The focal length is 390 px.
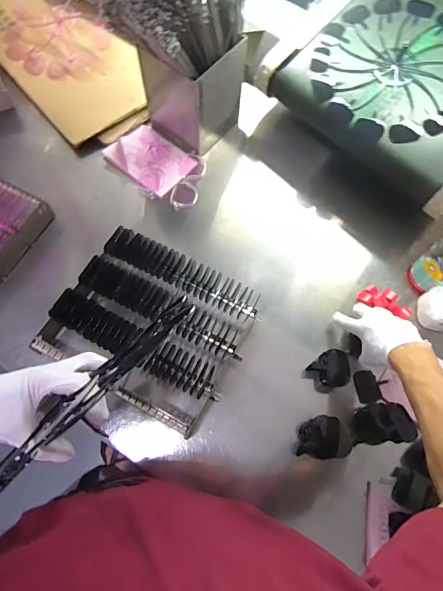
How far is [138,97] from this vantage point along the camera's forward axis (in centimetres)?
92.4

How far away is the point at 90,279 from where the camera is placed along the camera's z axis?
66.4 cm

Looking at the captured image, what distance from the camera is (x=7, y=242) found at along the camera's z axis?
72.4 cm

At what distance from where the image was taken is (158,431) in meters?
1.094

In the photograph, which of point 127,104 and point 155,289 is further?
point 127,104

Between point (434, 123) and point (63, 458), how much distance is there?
2.764ft

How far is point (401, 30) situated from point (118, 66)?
639 millimetres

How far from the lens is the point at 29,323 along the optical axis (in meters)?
0.777

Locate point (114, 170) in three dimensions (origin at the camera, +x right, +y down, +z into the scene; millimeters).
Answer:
(-243, -284, 879)

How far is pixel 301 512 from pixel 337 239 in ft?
2.027

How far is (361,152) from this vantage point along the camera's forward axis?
0.788 metres

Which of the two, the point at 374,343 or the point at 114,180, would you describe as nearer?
the point at 374,343

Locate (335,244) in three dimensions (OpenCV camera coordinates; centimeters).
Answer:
(24.1, -10.8, 81.9)

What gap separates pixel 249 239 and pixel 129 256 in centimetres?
26.7

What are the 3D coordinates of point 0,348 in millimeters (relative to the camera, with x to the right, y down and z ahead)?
(-401, 97, 702)

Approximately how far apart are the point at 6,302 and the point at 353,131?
0.774 m

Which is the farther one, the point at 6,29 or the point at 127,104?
the point at 6,29

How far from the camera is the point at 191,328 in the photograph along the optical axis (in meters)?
0.646

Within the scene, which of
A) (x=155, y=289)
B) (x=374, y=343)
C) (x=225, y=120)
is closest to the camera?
(x=374, y=343)

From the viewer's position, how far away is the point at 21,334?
752 mm

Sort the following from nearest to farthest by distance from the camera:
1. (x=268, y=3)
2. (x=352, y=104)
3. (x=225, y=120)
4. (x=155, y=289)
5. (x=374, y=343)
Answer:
(x=374, y=343), (x=155, y=289), (x=352, y=104), (x=225, y=120), (x=268, y=3)

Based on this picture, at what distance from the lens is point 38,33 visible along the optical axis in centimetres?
96.6

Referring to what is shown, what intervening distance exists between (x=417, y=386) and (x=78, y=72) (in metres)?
0.980
